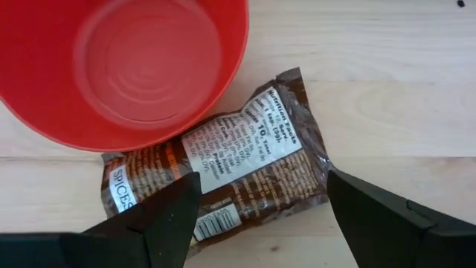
With pixel x increasing to the right, is the red bowl at (120, 66)'s x-coordinate minus the image centre's x positive or negative?
negative
Sorting detections by x ascending, would the red bowl at (120, 66) come after or before an object sitting exactly at the image centre?
before
